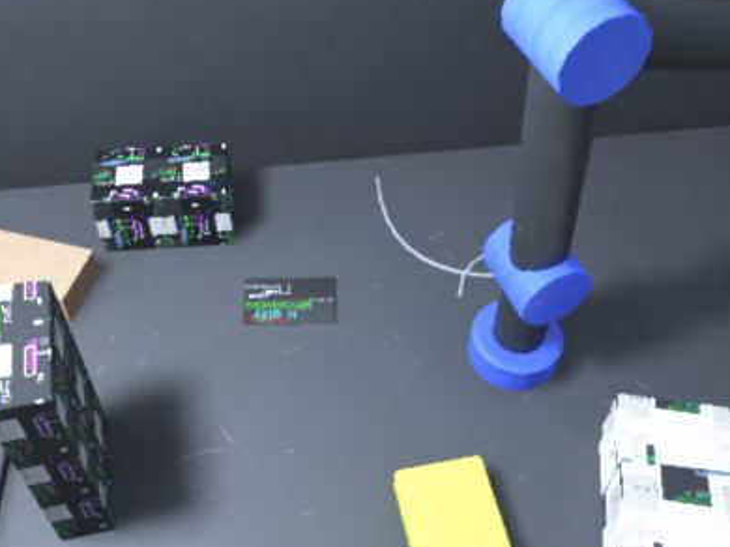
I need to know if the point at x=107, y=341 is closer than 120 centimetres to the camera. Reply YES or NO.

YES

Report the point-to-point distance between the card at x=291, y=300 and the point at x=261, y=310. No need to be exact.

Approximately 3 centimetres.

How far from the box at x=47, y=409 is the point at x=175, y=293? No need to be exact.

About 29 centimetres apart.

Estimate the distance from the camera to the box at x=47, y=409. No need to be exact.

51 centimetres or so.

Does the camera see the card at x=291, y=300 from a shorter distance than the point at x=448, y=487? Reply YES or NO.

NO

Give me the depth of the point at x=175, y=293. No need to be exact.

The depth is 80 centimetres.

